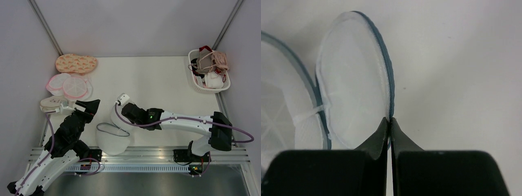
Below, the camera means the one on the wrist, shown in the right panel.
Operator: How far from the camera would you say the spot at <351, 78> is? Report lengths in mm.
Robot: 167 millimeters
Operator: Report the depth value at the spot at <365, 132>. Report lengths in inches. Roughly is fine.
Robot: 7 inches
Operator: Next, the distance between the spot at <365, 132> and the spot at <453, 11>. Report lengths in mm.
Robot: 295 millimeters
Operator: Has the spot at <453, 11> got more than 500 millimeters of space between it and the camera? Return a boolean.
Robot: false
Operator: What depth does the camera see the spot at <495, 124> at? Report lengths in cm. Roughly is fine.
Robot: 34 centimeters
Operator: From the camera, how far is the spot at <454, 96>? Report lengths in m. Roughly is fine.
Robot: 0.32 meters
